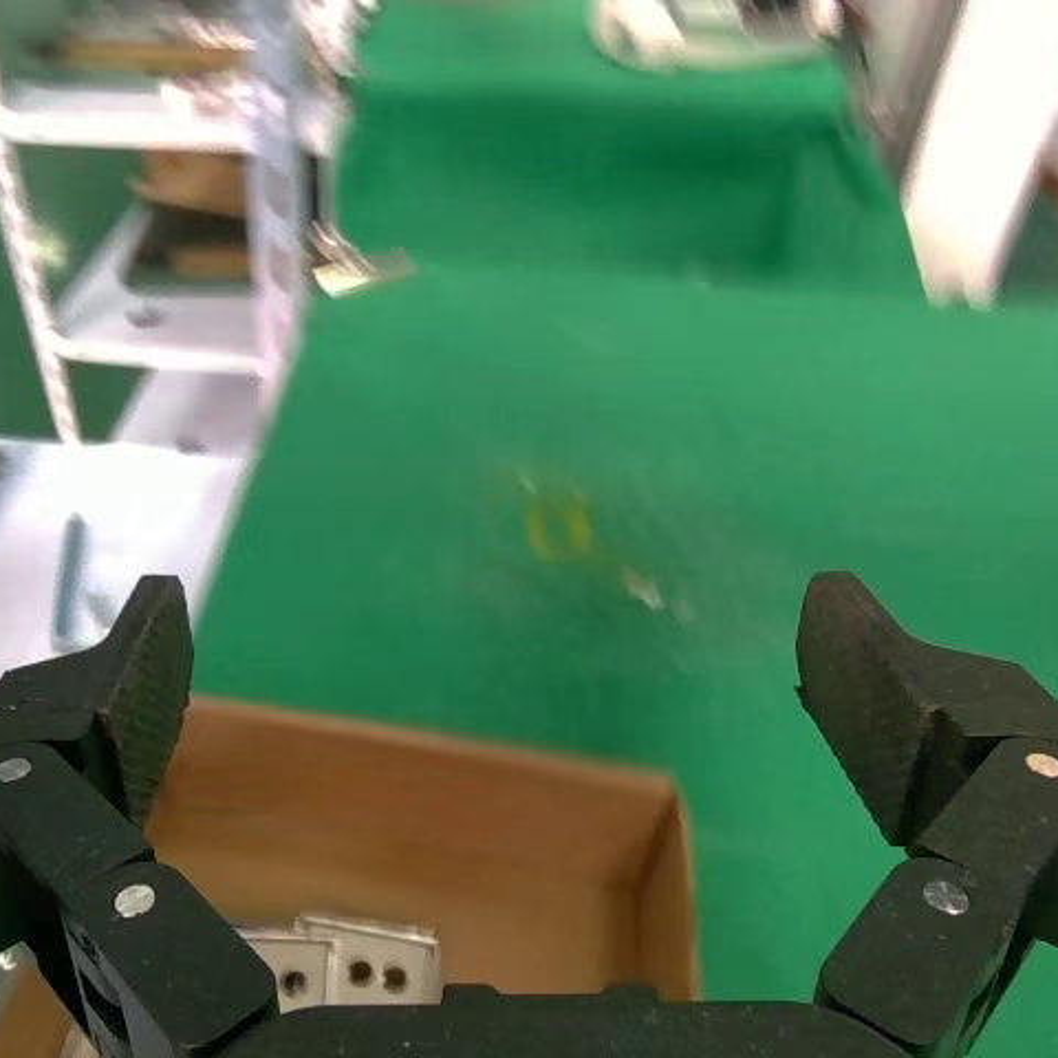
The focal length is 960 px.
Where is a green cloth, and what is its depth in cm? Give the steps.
Pixel: (536, 155)
Edge pixels: (355, 118), (873, 158)
Apparent size = √((873 - 355)² + (158 - 118)²) = 520 px
True size ≈ 60.5 cm
Depth = focal length · true size / apparent size = 960 · 60.5 / 520 = 111.7 cm
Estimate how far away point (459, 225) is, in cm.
114.7
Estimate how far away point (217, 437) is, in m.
1.72
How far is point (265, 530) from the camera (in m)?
0.45
